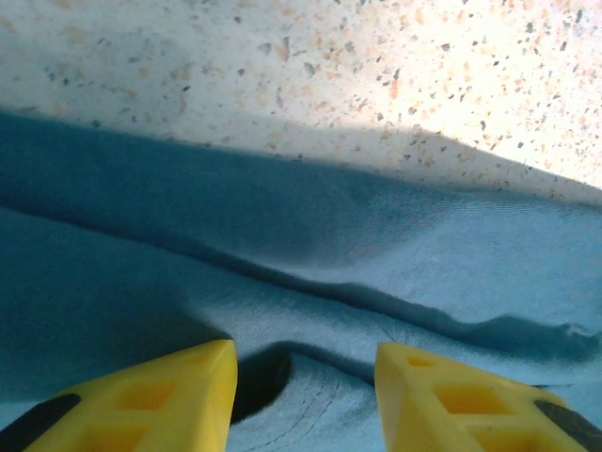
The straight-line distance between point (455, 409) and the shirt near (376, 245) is 5.5 centimeters.
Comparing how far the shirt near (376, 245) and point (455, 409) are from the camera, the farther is the shirt near (376, 245).
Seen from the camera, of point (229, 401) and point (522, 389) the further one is point (229, 401).
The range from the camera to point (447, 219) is 12.7 centimeters.
